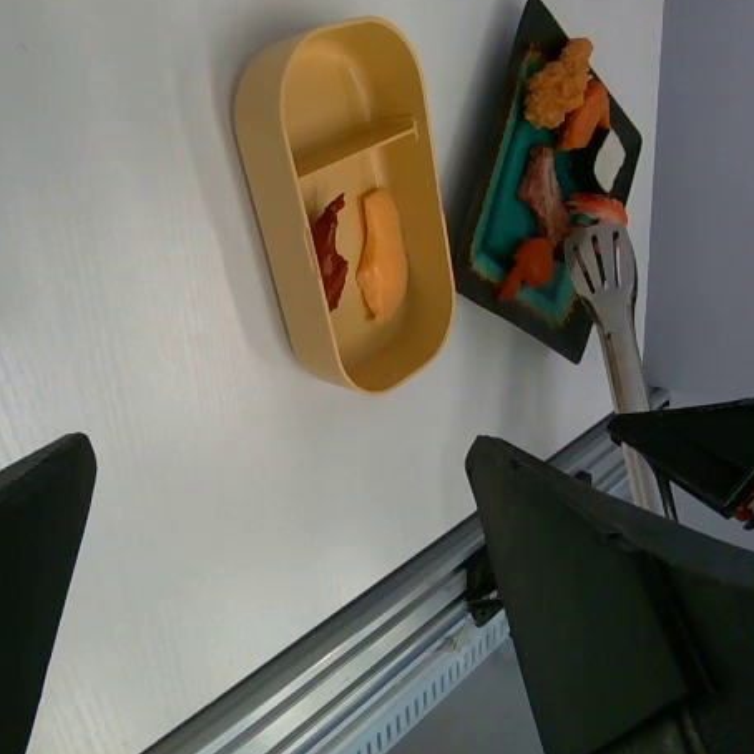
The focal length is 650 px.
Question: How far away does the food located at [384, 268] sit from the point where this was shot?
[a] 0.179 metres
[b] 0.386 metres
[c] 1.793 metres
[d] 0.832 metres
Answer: b

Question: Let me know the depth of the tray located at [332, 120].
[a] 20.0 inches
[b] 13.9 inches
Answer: b

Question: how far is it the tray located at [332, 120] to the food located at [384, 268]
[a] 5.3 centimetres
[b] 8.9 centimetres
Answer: b

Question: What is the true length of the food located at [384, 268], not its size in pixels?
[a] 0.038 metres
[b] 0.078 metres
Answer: b

